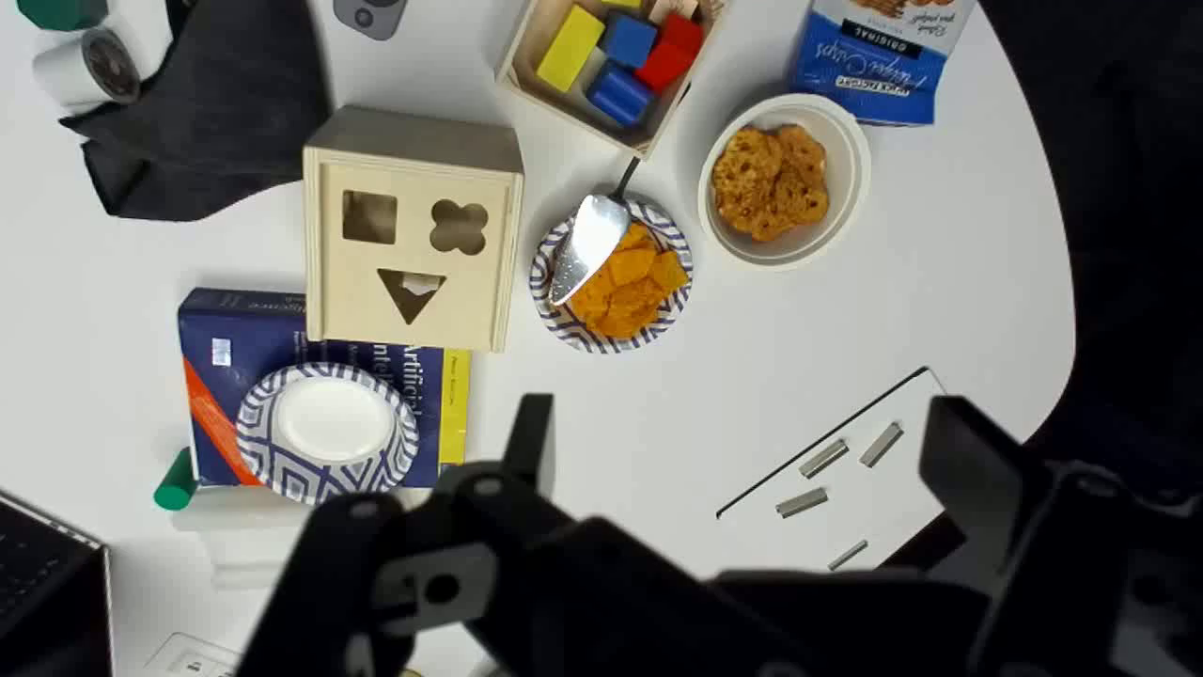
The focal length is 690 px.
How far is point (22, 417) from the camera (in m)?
0.643
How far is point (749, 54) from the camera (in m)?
0.586
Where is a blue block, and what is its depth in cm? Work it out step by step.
Location: (628, 39)
Edge pixels: (605, 32), (651, 49)
Apparent span = sqrt((651 - 605)^2 + (49 - 32)^2) = 49 px
Real span: about 3.6 cm
Distance from the camera = focal length * real span / apparent span = 690 * 3.6 / 49 = 50.7 cm
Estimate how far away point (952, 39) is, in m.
0.591
